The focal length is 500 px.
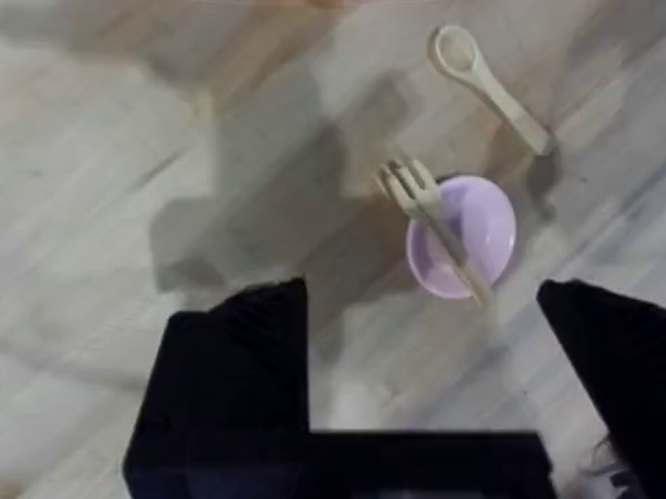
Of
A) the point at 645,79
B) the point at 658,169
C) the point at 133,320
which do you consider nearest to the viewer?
the point at 133,320

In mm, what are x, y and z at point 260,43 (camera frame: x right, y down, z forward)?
(-39, -110, 270)

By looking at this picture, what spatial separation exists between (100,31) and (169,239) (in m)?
0.11

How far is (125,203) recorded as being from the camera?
0.868 ft

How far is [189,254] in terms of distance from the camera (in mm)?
282

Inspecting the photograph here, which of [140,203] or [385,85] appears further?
[385,85]

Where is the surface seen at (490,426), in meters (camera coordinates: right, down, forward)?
(0.119, 0.134, 0.387)

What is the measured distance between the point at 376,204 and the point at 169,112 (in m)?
0.13

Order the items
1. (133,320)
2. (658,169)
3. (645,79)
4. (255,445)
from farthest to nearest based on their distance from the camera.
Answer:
(658,169) > (645,79) > (133,320) > (255,445)

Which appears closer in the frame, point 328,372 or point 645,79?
point 328,372

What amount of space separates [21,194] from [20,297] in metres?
0.05

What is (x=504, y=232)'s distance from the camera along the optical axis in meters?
0.34

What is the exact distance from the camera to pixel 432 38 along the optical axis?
0.30 metres

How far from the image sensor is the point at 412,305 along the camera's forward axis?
339mm

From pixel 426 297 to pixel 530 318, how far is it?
9.0 centimetres

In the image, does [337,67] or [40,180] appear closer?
[40,180]

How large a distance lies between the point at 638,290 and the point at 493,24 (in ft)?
0.79

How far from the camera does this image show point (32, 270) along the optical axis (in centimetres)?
25.6

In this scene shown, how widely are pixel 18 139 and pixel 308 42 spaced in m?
0.16

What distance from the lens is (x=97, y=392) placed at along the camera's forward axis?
0.28m

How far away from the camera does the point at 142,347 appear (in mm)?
284

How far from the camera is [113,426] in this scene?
0.944 ft

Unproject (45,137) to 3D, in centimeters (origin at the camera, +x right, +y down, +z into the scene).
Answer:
(-14.3, -5.6, 24.5)
